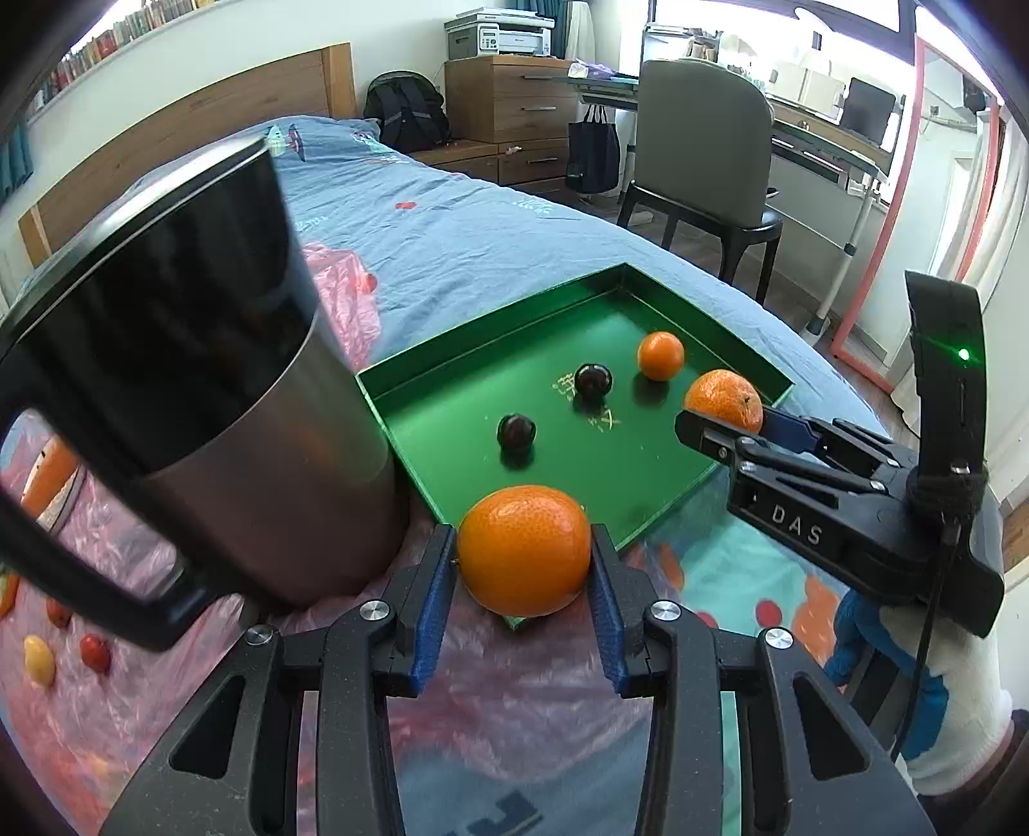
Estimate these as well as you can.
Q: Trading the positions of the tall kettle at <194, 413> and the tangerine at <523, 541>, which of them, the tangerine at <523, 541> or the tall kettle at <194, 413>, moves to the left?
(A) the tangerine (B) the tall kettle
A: (A)
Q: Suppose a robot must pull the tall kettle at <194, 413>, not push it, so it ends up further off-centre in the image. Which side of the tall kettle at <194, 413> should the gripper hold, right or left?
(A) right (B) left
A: (B)
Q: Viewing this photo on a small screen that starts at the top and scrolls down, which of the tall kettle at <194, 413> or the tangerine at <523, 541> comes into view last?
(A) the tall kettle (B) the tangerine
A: (B)
